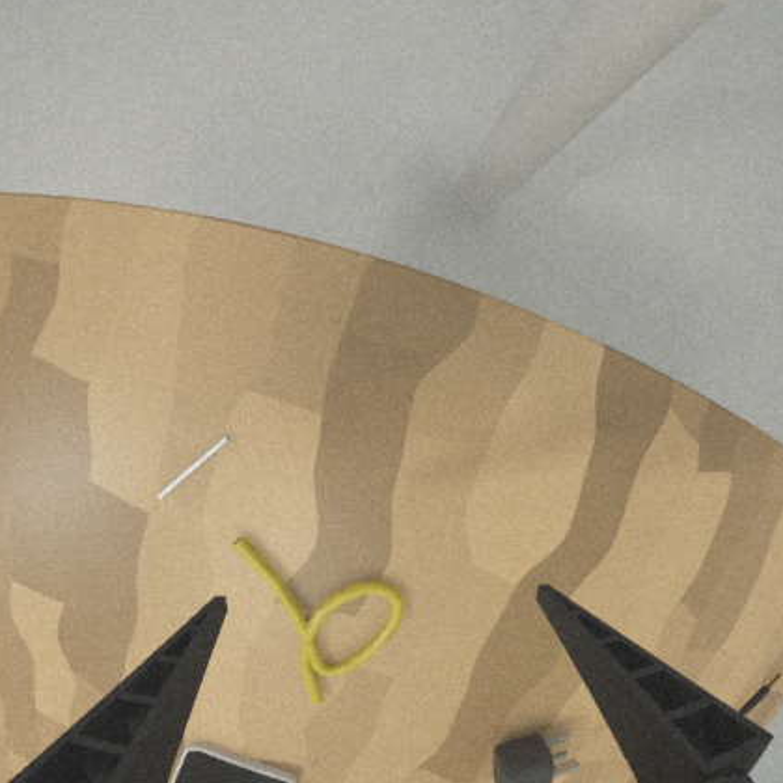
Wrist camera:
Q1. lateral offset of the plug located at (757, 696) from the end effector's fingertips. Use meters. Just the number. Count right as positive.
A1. 0.338

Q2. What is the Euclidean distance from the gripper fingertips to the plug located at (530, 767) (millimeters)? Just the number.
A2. 174

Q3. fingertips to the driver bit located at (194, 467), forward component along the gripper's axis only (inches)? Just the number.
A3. 2.5

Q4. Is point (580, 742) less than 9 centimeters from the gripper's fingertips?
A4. no

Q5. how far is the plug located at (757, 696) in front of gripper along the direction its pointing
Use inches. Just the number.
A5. 2.2

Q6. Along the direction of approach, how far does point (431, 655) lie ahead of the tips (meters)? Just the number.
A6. 0.065

